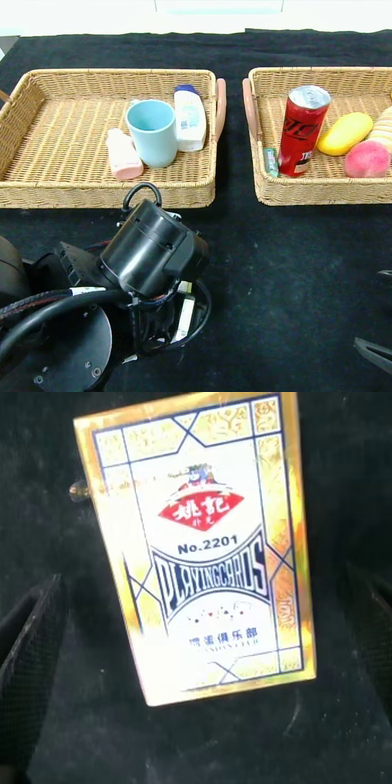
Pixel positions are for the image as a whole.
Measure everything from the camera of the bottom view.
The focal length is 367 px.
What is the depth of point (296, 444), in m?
0.102
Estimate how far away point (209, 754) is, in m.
0.162
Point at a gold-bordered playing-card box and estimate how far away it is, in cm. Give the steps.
Location: (203, 545)
Endpoints: (110, 562), (305, 526)
Size in the image = √((305 − 110)² + (562 − 526)²) = 198 px
Real size ≈ 6.0 cm
Distance from the camera = focal length × real size ÷ size in the image = 367 × 6.0 ÷ 198 = 11.1 cm
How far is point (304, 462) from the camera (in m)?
0.121
